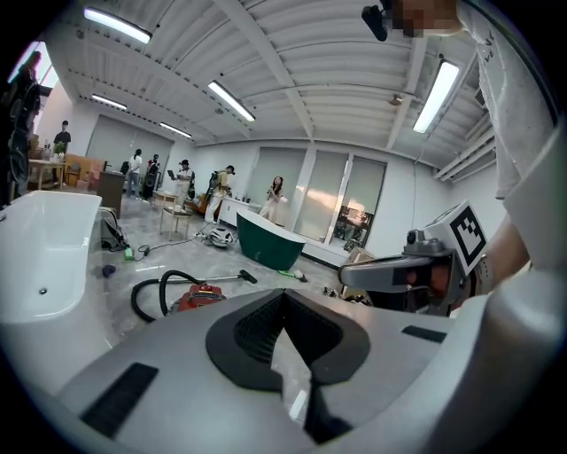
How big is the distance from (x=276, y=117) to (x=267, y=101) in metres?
0.520

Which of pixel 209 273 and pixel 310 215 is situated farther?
pixel 310 215

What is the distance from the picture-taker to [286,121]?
263.9 cm

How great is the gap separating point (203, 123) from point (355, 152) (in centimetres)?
448.1

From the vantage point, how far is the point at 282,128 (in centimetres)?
298.8

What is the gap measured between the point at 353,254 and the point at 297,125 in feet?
9.878

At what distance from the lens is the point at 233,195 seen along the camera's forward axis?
382.6 cm

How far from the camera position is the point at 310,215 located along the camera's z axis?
9.938 feet

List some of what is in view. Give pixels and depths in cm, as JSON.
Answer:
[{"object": "vacuum", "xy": [201, 297], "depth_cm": 43.2}]

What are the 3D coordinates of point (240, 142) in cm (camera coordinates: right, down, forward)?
(-133.8, -270.2, 382.8)

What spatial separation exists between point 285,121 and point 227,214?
2.710 m

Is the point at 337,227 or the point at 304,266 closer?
the point at 304,266

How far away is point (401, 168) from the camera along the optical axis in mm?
2166

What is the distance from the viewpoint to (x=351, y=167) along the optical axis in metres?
2.686

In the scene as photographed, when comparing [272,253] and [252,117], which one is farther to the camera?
[252,117]

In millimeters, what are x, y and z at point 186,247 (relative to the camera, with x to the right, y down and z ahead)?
(-1334, 314, 1628)

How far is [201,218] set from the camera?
342.5 cm

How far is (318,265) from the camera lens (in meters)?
2.595
